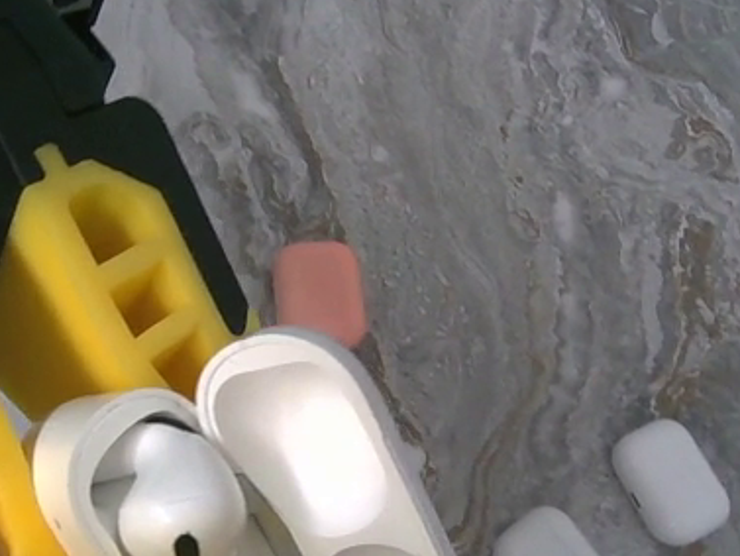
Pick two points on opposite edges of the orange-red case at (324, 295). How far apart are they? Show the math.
Real size ≈ 4.5 cm
Opposite edges: (276, 299), (364, 292)
Size in pixels = sqrt((364 - 276)^2 + (299 - 292)^2) = 88 px
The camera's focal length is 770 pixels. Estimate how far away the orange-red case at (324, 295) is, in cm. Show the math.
Distance from the camera = focal length * real size / size in pixels = 770 * 4.5 / 88 = 39.4 cm
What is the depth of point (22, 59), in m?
0.11
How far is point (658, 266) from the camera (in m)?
0.45
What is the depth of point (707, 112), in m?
0.50
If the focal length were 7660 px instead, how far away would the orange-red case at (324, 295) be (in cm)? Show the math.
Distance from the camera = focal length * real size / size in pixels = 7660 * 4.5 / 88 = 391.7 cm
